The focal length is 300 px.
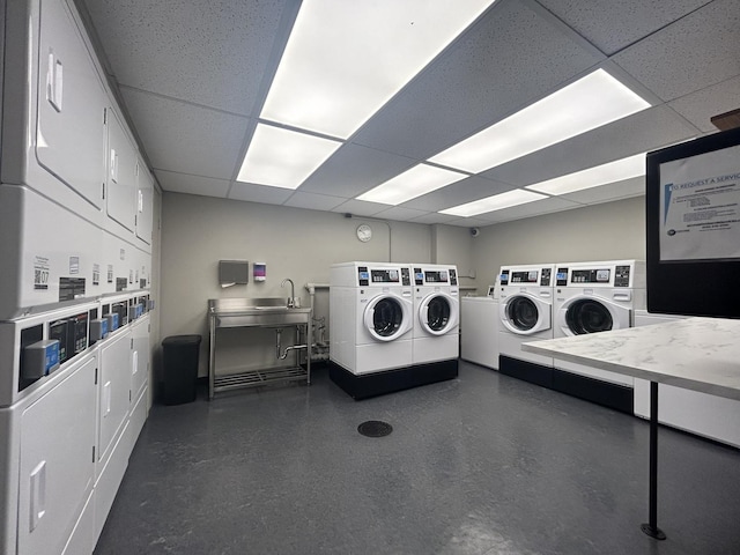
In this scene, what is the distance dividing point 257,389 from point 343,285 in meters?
1.57

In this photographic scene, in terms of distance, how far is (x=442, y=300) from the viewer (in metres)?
3.73

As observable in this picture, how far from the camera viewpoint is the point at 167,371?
2.96m

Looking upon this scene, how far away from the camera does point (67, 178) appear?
3.08 ft

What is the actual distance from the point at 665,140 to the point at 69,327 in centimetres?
351

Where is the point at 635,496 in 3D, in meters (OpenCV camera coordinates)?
(1.53, 1.26, 1.72)

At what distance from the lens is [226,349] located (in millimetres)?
3662

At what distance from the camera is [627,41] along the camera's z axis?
1287mm

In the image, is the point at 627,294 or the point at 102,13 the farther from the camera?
the point at 627,294

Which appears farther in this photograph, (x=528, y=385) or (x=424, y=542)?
(x=528, y=385)

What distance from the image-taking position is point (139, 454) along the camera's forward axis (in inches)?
83.5

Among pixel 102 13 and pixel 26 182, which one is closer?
pixel 26 182

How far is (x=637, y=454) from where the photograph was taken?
2.13m

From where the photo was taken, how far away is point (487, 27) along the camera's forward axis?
123 centimetres

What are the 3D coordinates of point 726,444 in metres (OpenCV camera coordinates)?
(2.64, 1.24, 2.21)

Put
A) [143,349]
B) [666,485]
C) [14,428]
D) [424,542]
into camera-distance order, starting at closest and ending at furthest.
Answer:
1. [14,428]
2. [424,542]
3. [666,485]
4. [143,349]

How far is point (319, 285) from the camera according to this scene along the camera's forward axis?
13.8 ft

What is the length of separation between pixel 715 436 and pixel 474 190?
9.29 ft

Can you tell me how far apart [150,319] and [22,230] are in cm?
246

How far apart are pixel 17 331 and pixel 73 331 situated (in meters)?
0.32

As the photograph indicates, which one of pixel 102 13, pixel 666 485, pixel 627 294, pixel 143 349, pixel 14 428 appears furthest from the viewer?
pixel 627 294

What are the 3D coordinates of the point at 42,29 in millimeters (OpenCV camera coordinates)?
(-878, -665, 801)

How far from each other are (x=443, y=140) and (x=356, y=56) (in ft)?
3.22
